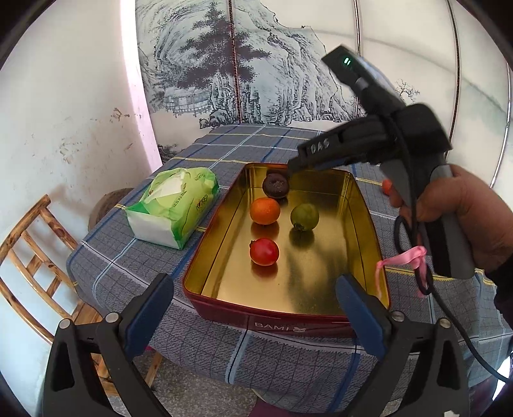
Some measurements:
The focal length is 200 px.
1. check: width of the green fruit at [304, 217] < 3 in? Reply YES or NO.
YES.
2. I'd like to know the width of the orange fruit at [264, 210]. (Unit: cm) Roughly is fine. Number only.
4
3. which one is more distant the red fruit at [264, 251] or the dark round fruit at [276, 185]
dark round fruit
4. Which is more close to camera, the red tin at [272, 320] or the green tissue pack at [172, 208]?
red tin
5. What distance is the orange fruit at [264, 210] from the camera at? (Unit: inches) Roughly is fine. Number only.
10
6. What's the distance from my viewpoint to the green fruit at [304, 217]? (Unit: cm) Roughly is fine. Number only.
23
